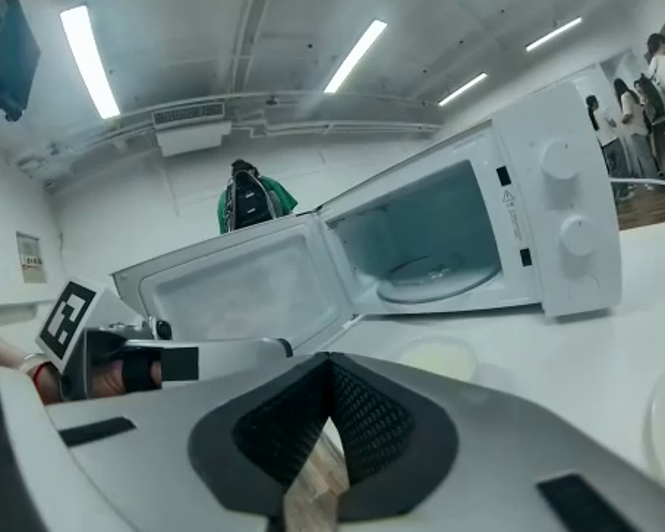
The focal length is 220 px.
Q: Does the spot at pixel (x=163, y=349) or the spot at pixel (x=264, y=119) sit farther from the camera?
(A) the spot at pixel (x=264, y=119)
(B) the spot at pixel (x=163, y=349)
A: A
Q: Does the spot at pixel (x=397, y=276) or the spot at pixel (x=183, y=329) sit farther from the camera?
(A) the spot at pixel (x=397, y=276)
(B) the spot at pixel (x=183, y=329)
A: A
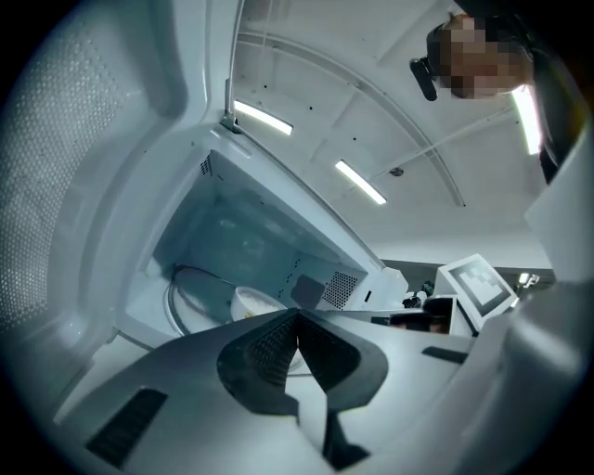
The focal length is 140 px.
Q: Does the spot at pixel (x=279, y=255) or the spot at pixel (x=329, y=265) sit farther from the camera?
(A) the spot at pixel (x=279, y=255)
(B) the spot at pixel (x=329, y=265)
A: A
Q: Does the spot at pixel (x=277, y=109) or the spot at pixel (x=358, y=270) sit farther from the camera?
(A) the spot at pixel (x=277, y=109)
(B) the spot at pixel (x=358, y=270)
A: A
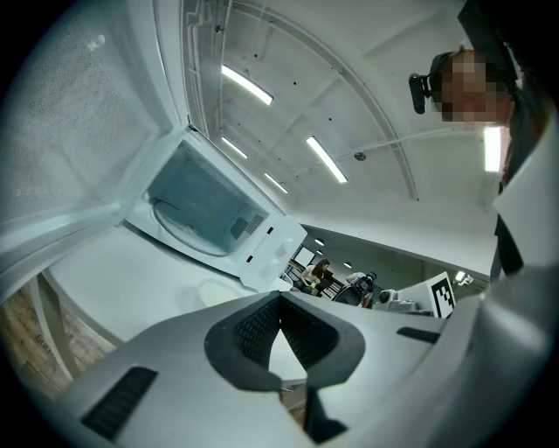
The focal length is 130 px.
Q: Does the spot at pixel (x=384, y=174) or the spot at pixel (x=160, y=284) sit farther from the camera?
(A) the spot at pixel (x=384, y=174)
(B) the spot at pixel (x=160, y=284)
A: A
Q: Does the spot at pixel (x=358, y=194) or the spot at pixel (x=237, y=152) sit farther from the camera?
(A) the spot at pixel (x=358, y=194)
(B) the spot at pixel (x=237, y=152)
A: B
